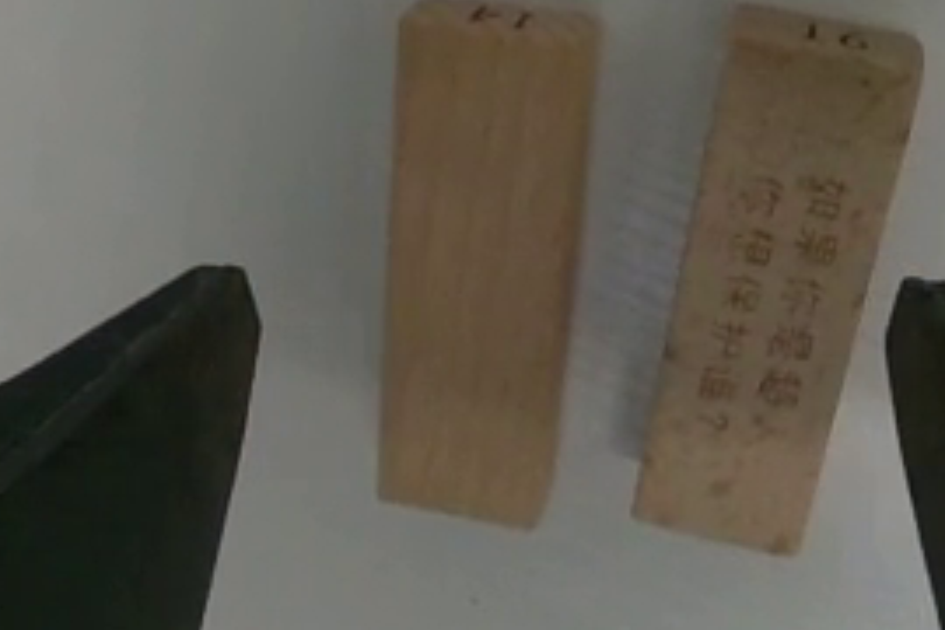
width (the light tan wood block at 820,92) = 2 centimeters
